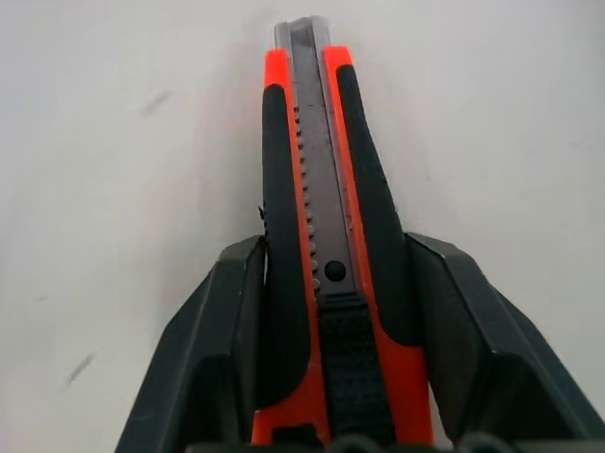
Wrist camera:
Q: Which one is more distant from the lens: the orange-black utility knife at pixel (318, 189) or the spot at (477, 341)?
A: orange-black utility knife at pixel (318, 189)
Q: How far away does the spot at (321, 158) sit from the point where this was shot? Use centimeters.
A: 10.3
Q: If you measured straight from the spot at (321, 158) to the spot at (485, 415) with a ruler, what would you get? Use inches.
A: 2.7
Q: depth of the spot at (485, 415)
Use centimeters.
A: 6.3
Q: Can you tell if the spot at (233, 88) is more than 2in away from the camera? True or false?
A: True.
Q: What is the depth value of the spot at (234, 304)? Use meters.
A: 0.066
